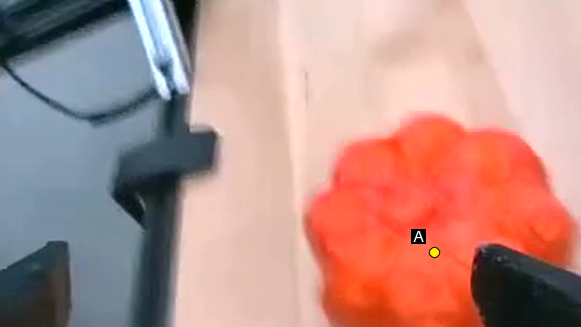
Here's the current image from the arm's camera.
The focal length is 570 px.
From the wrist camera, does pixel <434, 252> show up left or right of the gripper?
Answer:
right
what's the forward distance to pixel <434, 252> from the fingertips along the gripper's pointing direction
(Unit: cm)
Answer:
3.5
